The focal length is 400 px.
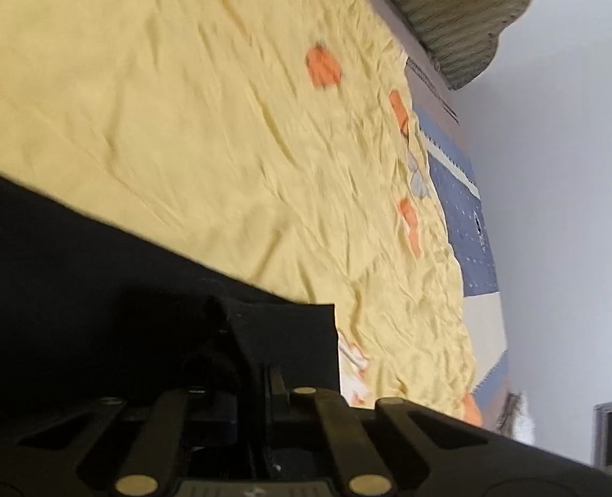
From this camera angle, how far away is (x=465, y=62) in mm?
1651

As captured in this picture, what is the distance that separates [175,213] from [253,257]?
57mm

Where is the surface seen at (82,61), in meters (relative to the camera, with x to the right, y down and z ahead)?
(-0.108, -0.097, 0.160)

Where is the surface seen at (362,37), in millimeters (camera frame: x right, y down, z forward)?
(98, -337, 571)

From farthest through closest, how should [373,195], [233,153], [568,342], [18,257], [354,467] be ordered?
1. [568,342]
2. [373,195]
3. [233,153]
4. [18,257]
5. [354,467]

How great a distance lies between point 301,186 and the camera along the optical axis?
291mm

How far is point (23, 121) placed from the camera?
132 mm

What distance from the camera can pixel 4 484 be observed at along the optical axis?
0.046m

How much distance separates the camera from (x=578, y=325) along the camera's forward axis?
1.399m

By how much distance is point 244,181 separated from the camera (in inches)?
9.49

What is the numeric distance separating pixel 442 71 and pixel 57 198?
192.9 centimetres

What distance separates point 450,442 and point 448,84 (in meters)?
2.047

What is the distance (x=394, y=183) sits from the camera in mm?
481

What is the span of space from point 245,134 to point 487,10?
5.170 feet

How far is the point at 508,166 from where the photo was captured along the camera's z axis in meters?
1.697

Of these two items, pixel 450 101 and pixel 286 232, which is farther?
pixel 450 101

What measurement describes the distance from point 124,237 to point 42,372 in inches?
2.67

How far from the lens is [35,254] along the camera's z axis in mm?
121

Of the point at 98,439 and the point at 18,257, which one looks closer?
the point at 98,439

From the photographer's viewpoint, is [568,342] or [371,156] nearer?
[371,156]

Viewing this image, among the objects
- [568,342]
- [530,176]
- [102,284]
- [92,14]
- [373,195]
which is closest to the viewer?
[102,284]

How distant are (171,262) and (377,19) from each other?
0.732m

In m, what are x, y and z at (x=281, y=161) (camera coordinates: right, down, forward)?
(-0.016, -0.062, 0.280)
